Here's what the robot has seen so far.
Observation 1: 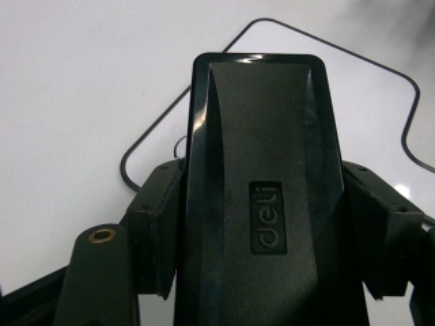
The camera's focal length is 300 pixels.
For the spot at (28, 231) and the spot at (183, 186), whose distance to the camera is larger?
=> The spot at (28, 231)
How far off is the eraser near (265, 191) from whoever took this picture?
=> 7.9cm
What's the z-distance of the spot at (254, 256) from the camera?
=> 7.2cm
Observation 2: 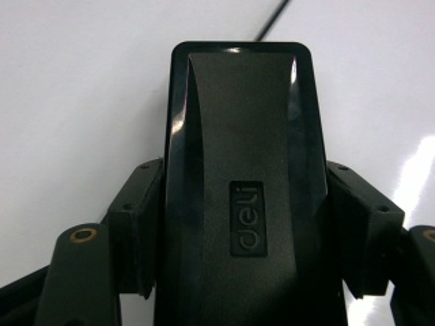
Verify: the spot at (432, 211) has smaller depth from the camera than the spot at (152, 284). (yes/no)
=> No
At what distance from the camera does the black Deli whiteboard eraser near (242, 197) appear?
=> 7.8cm
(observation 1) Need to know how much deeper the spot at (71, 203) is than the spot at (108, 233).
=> 12.8cm
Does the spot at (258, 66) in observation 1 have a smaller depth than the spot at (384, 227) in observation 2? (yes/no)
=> No
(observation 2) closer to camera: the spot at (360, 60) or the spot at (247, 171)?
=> The spot at (247, 171)
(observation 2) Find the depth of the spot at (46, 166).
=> 12.8cm
